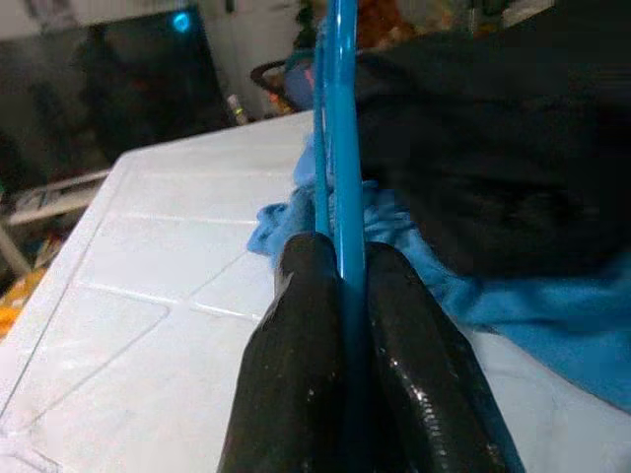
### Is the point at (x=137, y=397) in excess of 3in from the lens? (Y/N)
Y.

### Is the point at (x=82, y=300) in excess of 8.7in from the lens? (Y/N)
Y.

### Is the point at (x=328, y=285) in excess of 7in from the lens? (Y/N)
N.

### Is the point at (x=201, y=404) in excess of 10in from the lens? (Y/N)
N.

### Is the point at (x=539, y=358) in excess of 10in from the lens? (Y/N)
N.

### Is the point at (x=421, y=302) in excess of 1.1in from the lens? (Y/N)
Y.

